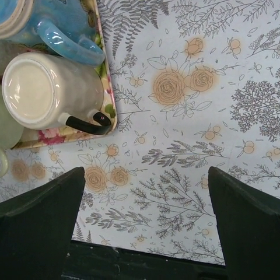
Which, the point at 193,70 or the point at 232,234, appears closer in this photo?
the point at 232,234

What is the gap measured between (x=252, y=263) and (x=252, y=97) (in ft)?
0.703

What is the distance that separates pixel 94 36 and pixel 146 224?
0.267 metres

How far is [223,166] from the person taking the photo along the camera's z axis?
0.913 feet

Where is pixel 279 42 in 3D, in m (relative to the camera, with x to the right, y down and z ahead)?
(0.149, -0.104, 0.238)

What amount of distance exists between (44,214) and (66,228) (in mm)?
28

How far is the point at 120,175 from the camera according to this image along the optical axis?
33.0cm

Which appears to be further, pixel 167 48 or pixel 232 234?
pixel 167 48

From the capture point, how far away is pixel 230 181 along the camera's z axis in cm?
11.1

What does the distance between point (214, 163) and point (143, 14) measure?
0.669ft

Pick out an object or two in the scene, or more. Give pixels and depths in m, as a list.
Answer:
- floral tray [109, 99]: 0.313 m

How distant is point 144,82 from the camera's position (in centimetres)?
29.6

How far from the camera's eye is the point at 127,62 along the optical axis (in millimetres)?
300

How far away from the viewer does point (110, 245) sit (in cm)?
35.5

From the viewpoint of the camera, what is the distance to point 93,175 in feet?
1.136

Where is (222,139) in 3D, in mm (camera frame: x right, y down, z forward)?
(100, -1, 274)

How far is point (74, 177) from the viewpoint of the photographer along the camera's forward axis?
131 mm

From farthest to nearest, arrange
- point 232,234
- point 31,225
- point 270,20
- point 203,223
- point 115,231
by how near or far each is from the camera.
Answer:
1. point 115,231
2. point 203,223
3. point 270,20
4. point 232,234
5. point 31,225
